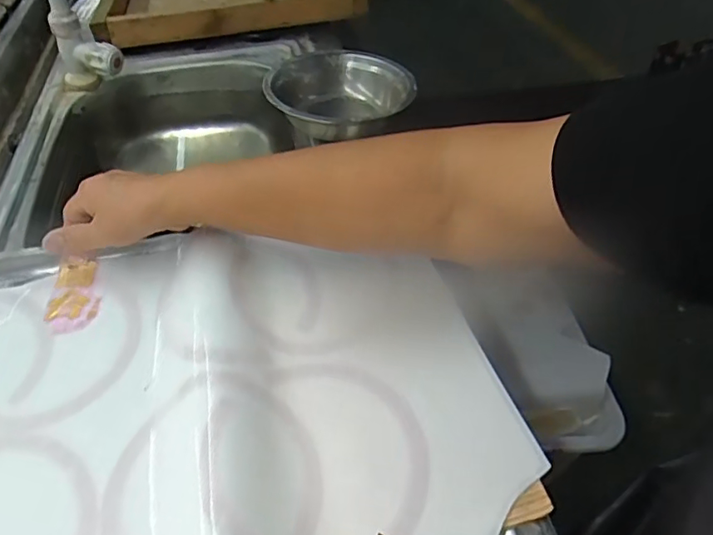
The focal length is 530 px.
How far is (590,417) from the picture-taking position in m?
0.837

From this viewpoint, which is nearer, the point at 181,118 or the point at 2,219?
the point at 2,219

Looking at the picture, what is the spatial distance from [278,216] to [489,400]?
7.52 inches

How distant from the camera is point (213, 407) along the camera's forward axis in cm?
34.8

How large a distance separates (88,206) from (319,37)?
0.537m

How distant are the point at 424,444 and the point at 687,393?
1001 millimetres

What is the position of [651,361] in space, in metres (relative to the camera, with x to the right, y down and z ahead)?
(0.574, 0.181, 1.092)

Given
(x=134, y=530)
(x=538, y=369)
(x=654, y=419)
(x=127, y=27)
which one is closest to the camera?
(x=134, y=530)

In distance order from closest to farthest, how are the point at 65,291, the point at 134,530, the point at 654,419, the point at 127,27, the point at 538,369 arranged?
the point at 134,530
the point at 65,291
the point at 127,27
the point at 538,369
the point at 654,419

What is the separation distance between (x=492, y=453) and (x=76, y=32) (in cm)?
68.0

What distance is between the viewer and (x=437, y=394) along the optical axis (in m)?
0.371

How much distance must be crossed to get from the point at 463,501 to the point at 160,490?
182 mm

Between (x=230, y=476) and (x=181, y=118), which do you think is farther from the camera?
(x=181, y=118)

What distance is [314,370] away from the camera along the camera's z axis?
0.386 meters

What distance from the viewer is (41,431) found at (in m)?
0.355

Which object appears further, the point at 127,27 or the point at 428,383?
the point at 127,27

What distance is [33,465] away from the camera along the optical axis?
0.339 meters

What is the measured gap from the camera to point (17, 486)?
331 millimetres

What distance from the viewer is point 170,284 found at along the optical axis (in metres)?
0.429

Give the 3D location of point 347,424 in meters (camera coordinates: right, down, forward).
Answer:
(-0.007, 0.104, 0.362)

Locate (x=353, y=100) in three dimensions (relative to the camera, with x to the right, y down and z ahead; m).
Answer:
(-0.005, -0.205, 0.646)

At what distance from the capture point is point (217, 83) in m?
0.775

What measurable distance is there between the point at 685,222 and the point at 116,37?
0.757 m
